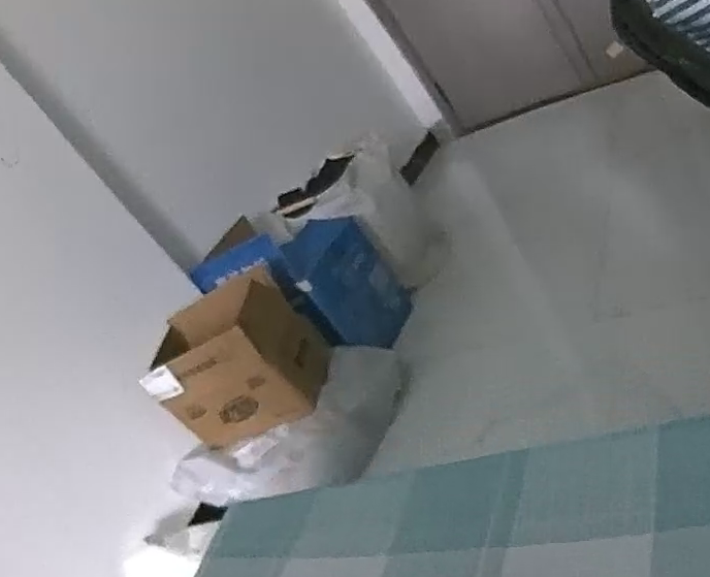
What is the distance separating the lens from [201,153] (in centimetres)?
153.2

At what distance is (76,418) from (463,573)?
3.202 feet

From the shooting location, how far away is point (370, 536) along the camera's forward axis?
0.327 metres

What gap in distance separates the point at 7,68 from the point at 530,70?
1.745 metres

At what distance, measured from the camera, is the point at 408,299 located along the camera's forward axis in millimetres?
1481

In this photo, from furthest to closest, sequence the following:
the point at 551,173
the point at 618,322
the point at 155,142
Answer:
the point at 551,173
the point at 155,142
the point at 618,322

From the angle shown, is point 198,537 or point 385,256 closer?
point 198,537

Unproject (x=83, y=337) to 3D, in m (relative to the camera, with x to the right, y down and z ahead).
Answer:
(-0.511, 0.068, 1.126)

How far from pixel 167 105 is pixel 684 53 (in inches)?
56.36

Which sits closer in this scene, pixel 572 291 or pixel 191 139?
pixel 572 291

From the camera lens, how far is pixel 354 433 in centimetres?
108.9

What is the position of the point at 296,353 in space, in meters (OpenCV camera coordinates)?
(-0.104, 0.115, 1.133)

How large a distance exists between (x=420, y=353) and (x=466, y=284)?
0.228 meters

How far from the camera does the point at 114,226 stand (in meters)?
1.245

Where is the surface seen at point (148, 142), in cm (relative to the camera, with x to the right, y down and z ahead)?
(-47.3, -35.9, 141.4)

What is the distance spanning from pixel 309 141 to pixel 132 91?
23.55 inches

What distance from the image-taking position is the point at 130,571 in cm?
102.2

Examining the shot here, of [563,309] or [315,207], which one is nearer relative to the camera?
[563,309]

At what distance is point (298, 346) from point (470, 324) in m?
0.363

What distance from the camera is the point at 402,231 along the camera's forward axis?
1.544 metres

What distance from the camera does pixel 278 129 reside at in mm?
1781

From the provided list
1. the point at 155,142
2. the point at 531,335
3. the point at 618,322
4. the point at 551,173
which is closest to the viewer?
the point at 618,322

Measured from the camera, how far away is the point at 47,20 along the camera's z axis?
126.8 centimetres
